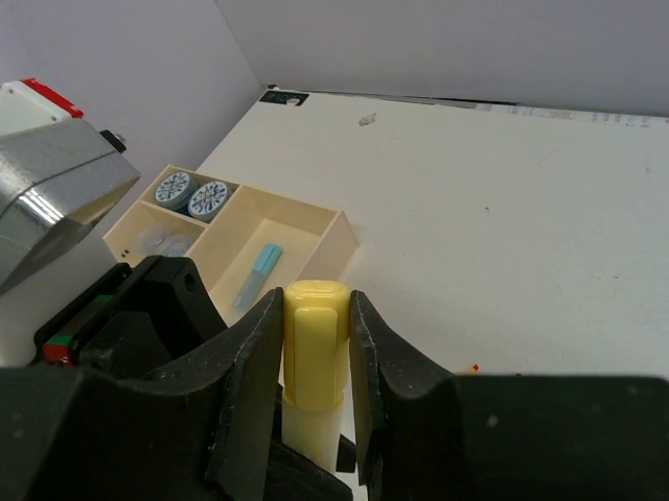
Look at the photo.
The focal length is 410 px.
How far is the surface at (298,144) from me, looking through this camera?
A: 48 cm
B: 68 cm
Answer: B
How far is the surface at (551,422) from me, looking through this camera?
A: 3 cm
B: 1 cm
Answer: A
How far is the surface at (438,188) from me, looking through this camera?
A: 36 cm
B: 24 cm
C: 53 cm
Answer: C
How far is the surface at (167,139) from me, looking through this camera?
A: 41 cm
B: 72 cm
Answer: B
How far is the surface at (517,188) from me, looking through this camera?
A: 23 cm
B: 11 cm
C: 49 cm
Answer: C
How far is the surface at (445,110) from me, looking through this camera?
A: 102 cm
B: 61 cm
Answer: B
What's the distance to the surface at (467,102) from the camera position?
A: 106 cm
B: 181 cm
C: 36 cm
D: 62 cm
Answer: D
